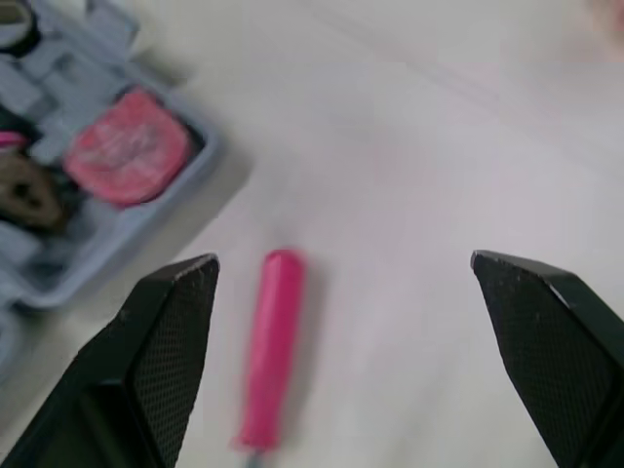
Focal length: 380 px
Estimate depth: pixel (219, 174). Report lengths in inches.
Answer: 8 inches
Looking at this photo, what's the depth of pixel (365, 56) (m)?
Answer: 0.21 metres
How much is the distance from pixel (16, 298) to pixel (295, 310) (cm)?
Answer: 13 centimetres
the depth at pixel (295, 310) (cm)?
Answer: 17 centimetres
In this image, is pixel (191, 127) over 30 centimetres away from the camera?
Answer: no
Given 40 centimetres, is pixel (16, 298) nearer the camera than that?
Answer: yes
